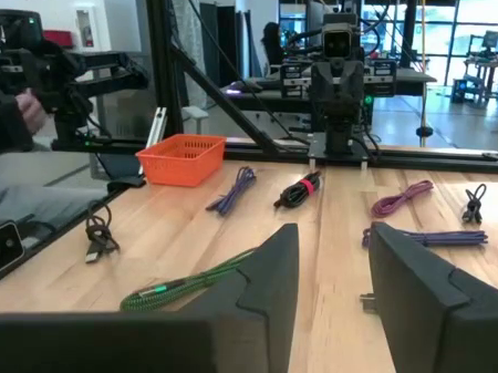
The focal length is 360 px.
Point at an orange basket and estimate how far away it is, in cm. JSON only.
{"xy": [179, 162], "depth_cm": 60.9}
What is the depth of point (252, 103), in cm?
128.4
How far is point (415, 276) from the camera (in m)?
0.073
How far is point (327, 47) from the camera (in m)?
0.571
